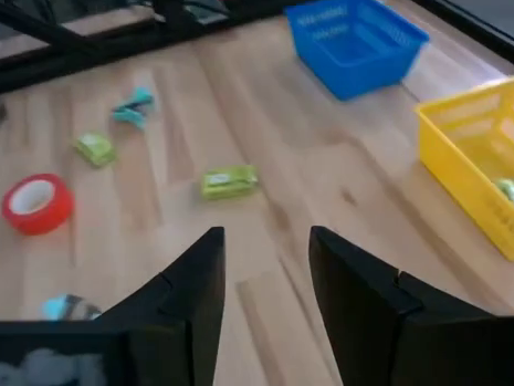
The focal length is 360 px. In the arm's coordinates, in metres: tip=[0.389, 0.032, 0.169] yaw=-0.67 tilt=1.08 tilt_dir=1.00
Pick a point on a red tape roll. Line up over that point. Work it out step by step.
Red tape roll: pixel (38, 201)
Spot straight below the gripper: (304, 384)
Offset right in the picture ≈ -0.252 m
Offset up in the picture ≈ 0.170 m
Picture right, in the arm's axes = (cos(yaw), sin(yaw)) = (cos(-0.67), sin(-0.67)) = (0.784, -0.621)
Picture up, in the arm's axes = (-sin(yaw), cos(yaw)) = (0.621, 0.784)
Move = offset right * picture right + offset up * picture up = -0.252 * (0.784, -0.621) + 0.170 * (0.621, 0.784) = (-0.092, 0.290) m
Goal = tip + move = (0.389, 0.032) + (-0.092, 0.290) = (0.297, 0.322) m
Length of the move = sqrt((-0.092)^2 + 0.290^2) = 0.304 m
Lined up to begin with (within 0.02 m)? 0.304 >= 0.02, so no
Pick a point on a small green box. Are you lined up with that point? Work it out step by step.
Small green box: pixel (94, 146)
Spot straight below the gripper: (304, 384)
Offset right in the picture ≈ -0.208 m
Offset up in the picture ≈ 0.241 m
Picture right, in the arm's axes = (cos(yaw), sin(yaw)) = (cos(-0.67), sin(-0.67)) = (0.784, -0.621)
Picture up, in the arm's axes = (-sin(yaw), cos(yaw)) = (0.621, 0.784)
Move = offset right * picture right + offset up * picture up = -0.208 * (0.784, -0.621) + 0.241 * (0.621, 0.784) = (-0.013, 0.318) m
Goal = tip + move = (0.389, 0.032) + (-0.013, 0.318) = (0.376, 0.350) m
Length of the move = sqrt((-0.013)^2 + 0.318^2) = 0.318 m
Lined up (within 0.02 m)? 0.318 >= 0.02, so no
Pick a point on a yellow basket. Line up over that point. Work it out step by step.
Yellow basket: pixel (500, 132)
Spot straight below the gripper: (304, 384)
Offset right in the picture ≈ 0.217 m
Offset up in the picture ≈ 0.217 m
Picture right, in the arm's axes = (cos(yaw), sin(yaw)) = (cos(-0.67), sin(-0.67)) = (0.784, -0.621)
Picture up, in the arm's axes = (-sin(yaw), cos(yaw)) = (0.621, 0.784)
Move = offset right * picture right + offset up * picture up = 0.217 * (0.784, -0.621) + 0.217 * (0.621, 0.784) = (0.305, 0.035) m
Goal = tip + move = (0.389, 0.032) + (0.305, 0.035) = (0.694, 0.067) m
Length of the move = sqrt(0.305^2 + 0.035^2) = 0.307 m
Lined up to begin with (within 0.02 m)? 0.307 >= 0.02, so no
